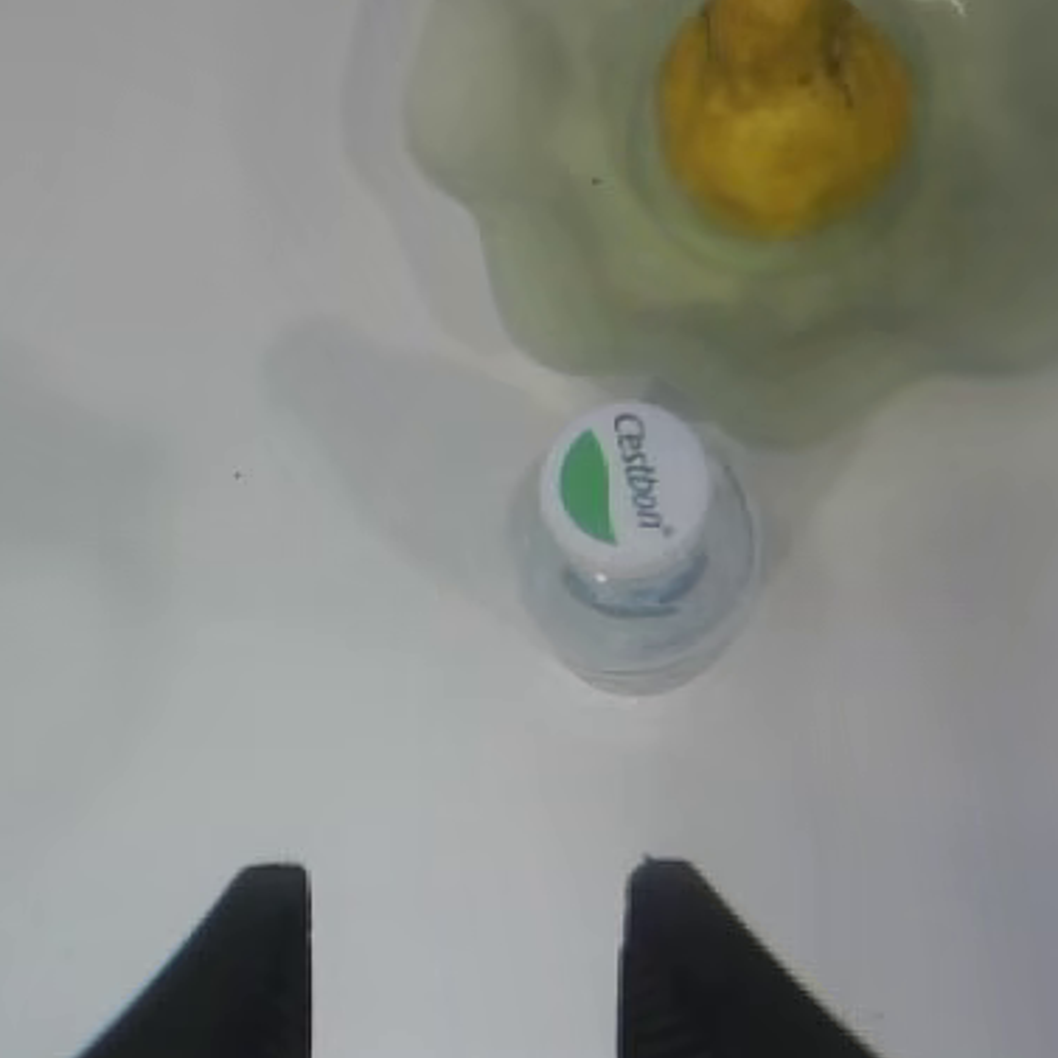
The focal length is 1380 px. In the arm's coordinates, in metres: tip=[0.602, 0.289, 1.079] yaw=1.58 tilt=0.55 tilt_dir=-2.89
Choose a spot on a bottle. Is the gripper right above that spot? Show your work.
Bottle: pixel (638, 534)
Going straight down, the gripper lands at: (591, 863)
Offset right in the picture ≈ 0.016 m
Offset up in the picture ≈ 0.064 m
Picture right, in the arm's axes = (cos(yaw), sin(yaw)) = (cos(1.58), sin(1.58)) = (-0.009, 1.000)
Picture up, in the arm's axes = (-sin(yaw), cos(yaw)) = (-1.000, -0.009)
Move = offset right × picture right + offset up × picture up = 0.016 × (-0.009, 1.000) + 0.064 × (-1.000, -0.009) = (-0.064, 0.015) m
Target = tip + move = (0.602, 0.289) + (-0.064, 0.015) = (0.538, 0.304) m
Distance to move = √((-0.064)² + 0.015²) = 0.066 m
Lined up (within 0.02 m)? 0.066 ≥ 0.02, so no
